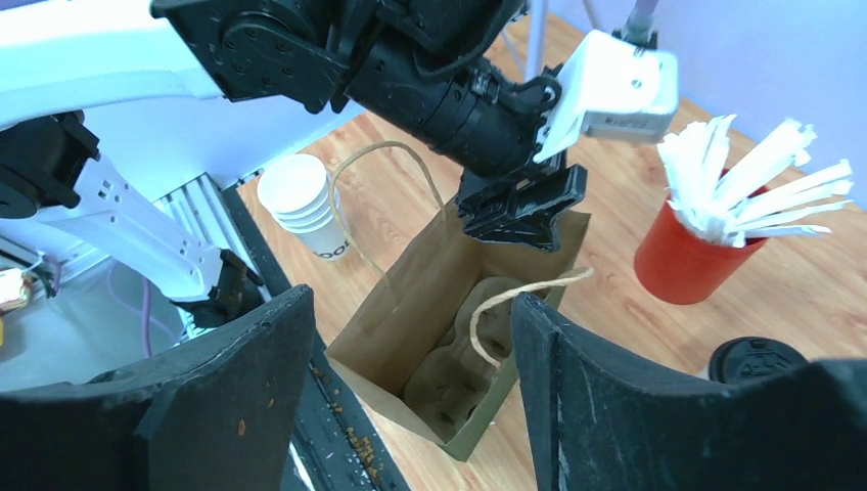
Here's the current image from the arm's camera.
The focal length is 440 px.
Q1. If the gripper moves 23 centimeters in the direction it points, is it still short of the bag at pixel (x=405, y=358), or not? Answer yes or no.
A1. No

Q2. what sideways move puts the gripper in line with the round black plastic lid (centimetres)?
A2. Taken left-right from the claw, the round black plastic lid is located 31.2 centimeters to the right.

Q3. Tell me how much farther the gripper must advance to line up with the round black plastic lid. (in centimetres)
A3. The approach depth from the fingertips to the round black plastic lid is about 10.1 centimeters.

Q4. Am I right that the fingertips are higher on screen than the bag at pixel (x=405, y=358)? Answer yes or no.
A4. Yes.

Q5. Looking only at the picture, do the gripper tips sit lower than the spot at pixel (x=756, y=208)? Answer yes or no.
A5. Yes.

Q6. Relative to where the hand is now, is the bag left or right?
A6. Relative to the end effector, the bag falls on the left.

